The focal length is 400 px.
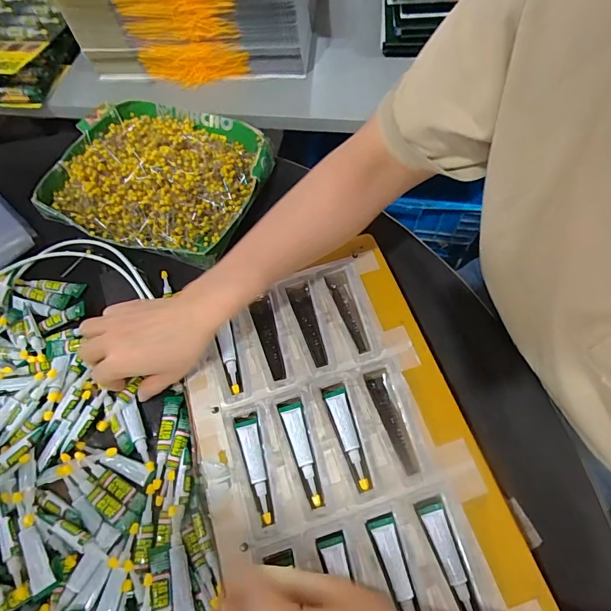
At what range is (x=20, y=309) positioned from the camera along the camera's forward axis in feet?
1.507

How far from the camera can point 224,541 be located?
31.7 centimetres

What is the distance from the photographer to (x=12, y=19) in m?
0.696

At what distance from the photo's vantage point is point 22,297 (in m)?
0.464

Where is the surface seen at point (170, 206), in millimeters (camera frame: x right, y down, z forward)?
(-163, -121, 486)

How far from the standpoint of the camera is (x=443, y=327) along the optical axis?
0.432 m

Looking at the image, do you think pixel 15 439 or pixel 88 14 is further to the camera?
pixel 88 14

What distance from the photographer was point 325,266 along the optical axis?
0.424m

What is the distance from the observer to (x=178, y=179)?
49.2 centimetres

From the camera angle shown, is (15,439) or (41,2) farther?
(41,2)

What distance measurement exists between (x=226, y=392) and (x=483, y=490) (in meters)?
0.233

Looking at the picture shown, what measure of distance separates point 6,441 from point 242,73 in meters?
0.585

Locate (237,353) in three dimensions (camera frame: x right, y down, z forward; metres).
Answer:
(-0.066, 0.047, 0.390)

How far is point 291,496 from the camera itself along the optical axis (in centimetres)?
32.8

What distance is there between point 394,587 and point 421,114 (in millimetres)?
341

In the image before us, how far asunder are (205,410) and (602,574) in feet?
1.177

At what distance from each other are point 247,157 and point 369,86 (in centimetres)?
24.7

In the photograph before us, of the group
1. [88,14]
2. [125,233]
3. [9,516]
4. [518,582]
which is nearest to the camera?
[518,582]

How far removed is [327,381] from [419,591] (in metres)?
0.171

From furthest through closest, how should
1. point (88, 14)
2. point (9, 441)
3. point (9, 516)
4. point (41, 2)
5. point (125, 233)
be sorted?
point (41, 2)
point (88, 14)
point (125, 233)
point (9, 441)
point (9, 516)

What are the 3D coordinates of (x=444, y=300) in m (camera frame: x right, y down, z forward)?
(0.155, -0.005, 0.446)

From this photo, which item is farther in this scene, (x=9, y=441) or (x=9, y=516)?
(x=9, y=441)

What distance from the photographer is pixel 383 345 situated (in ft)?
1.262
